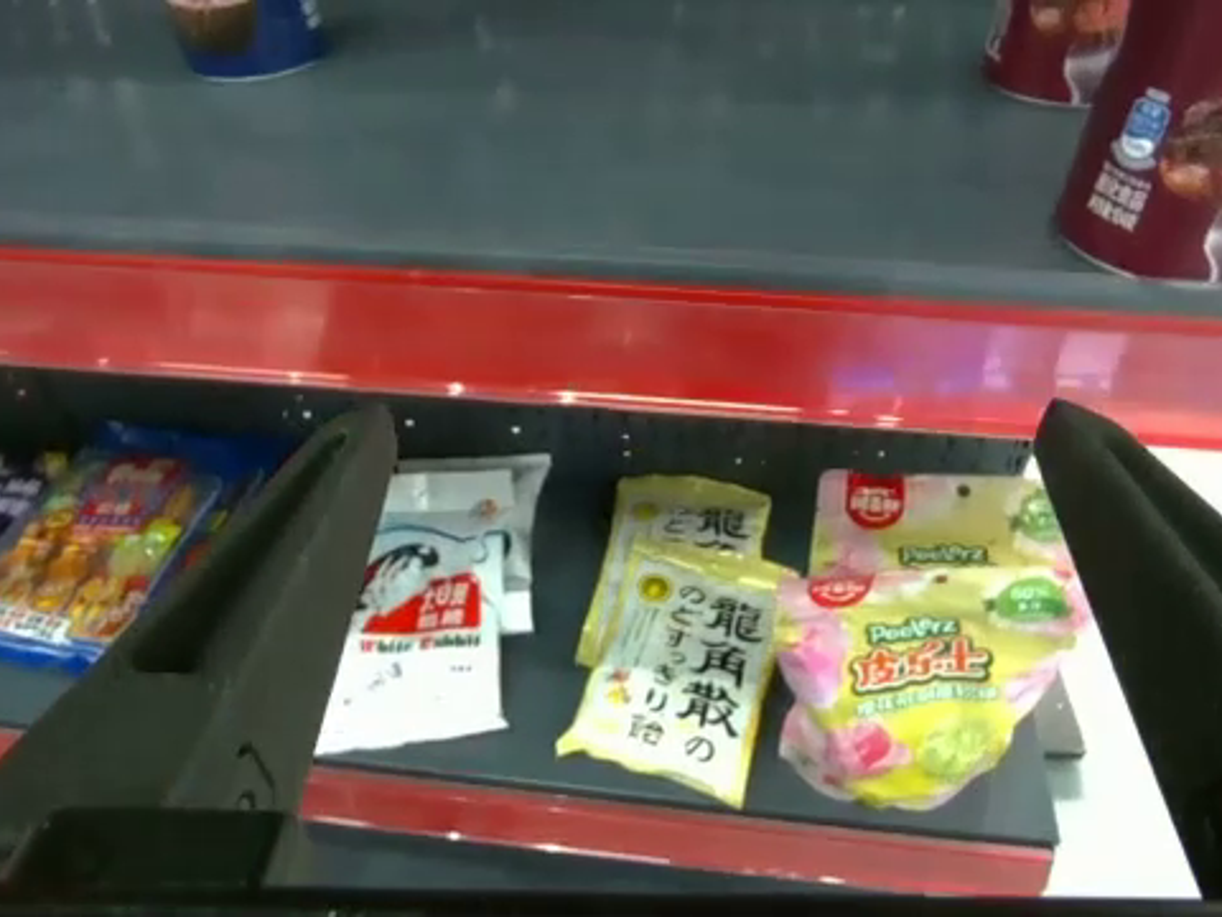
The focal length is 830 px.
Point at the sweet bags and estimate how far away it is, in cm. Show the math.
Location: (711, 666)
Endpoints: (608, 642), (764, 687)
Apparent size = √((764 - 608)² + (687 - 642)²) = 162 px
Actual size ≈ 11.9 cm
Distance = focal length · actual size / apparent size = 830 · 11.9 / 162 = 61.0 cm
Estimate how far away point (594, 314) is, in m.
0.247
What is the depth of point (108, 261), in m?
0.258
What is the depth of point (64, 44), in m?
0.431
